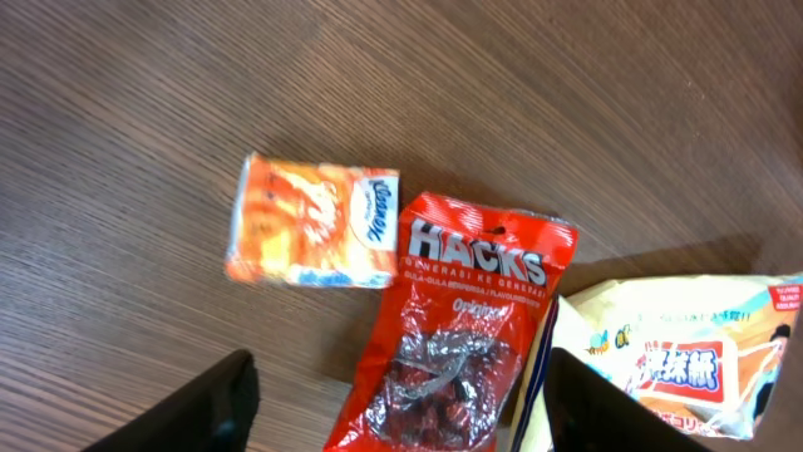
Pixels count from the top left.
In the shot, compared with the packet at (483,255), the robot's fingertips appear lower.
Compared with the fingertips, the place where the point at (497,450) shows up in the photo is lower.
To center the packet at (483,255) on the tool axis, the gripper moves 4 centimetres right and 4 centimetres down.
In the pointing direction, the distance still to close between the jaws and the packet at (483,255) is 12 centimetres.
